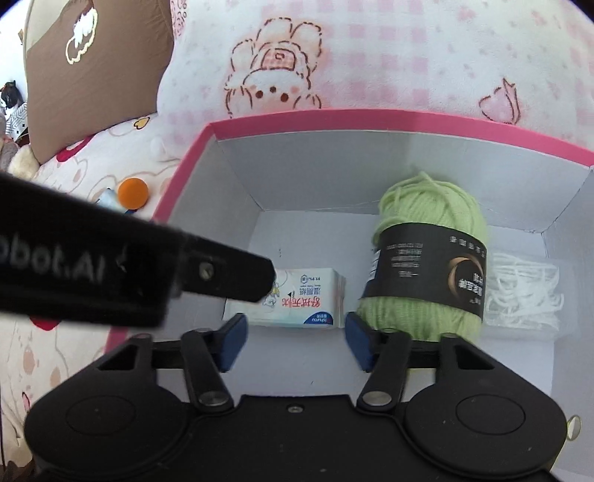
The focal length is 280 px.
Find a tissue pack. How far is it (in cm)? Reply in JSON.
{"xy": [308, 293], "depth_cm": 19.1}
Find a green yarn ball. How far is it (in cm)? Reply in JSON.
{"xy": [427, 208], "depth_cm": 14.1}
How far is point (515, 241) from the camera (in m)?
0.180
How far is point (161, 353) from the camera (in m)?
0.080
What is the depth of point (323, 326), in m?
0.180
